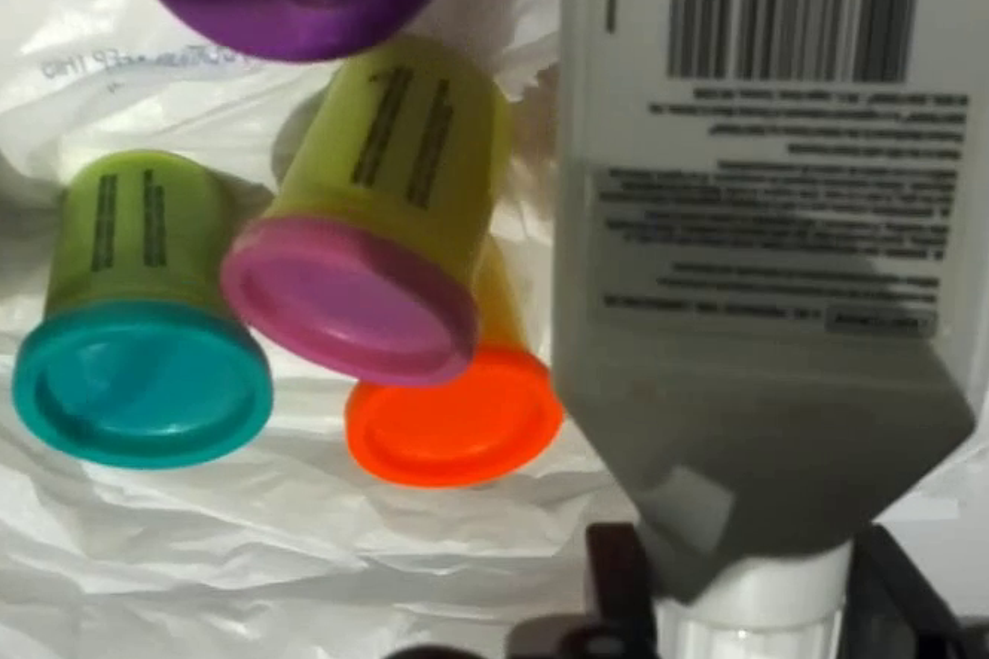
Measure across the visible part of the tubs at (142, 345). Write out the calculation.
Physical size ≈ 6.8 cm
Edge pixels: (142, 152), (142, 469)
Size in the image = 469 - 152 = 317 px
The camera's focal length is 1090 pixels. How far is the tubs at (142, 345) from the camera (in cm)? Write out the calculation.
Depth = focal length × physical size / size in the image = 1090 × 6.8 / 317 = 23.4 cm
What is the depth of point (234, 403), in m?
0.24
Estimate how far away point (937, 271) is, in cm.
12.7
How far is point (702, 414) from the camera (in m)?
0.14
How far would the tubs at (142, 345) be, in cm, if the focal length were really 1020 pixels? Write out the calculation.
Depth = focal length × physical size / size in the image = 1020 × 6.8 / 317 = 21.9 cm
